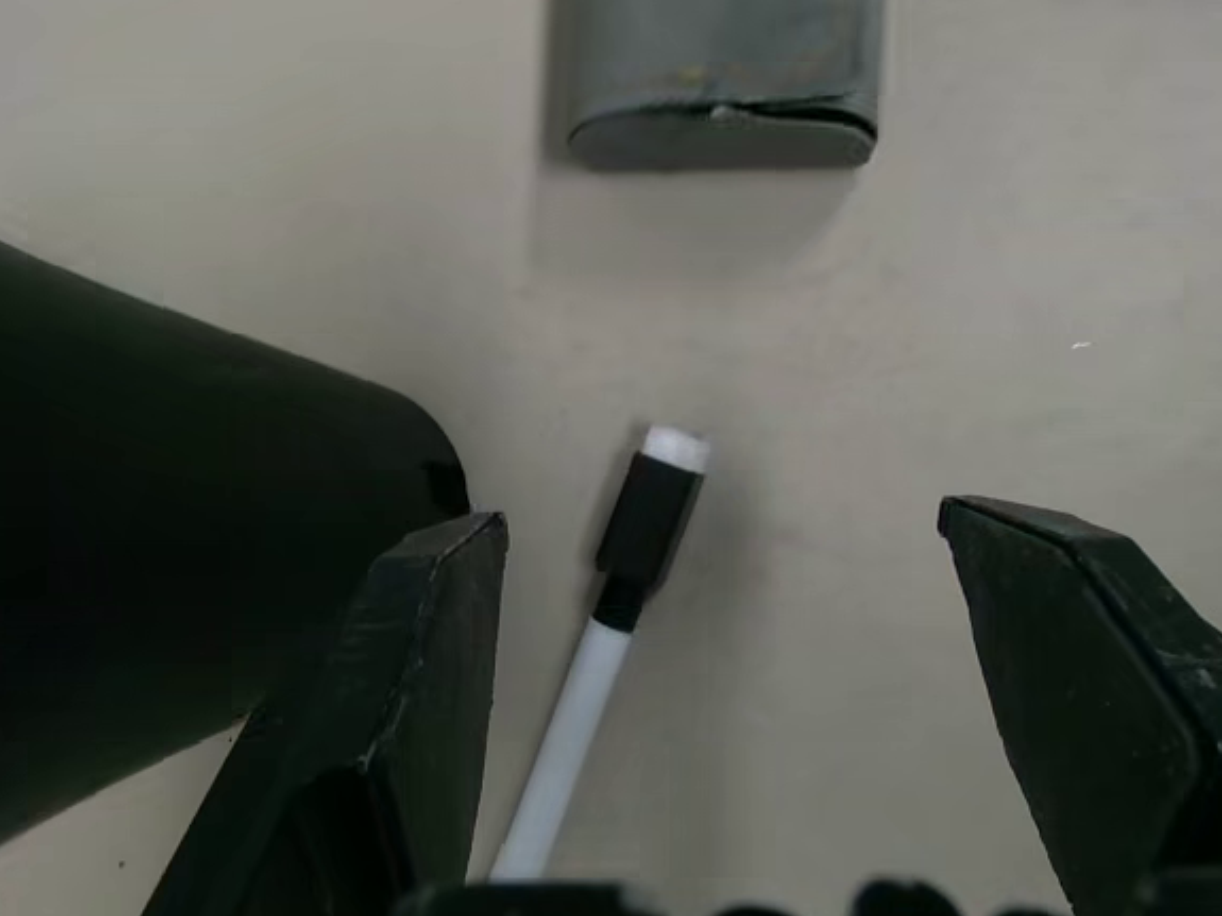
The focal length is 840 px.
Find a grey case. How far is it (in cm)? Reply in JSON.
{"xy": [727, 41], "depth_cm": 14.2}
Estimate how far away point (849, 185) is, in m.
0.16
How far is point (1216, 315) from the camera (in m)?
0.15
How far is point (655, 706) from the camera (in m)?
0.17
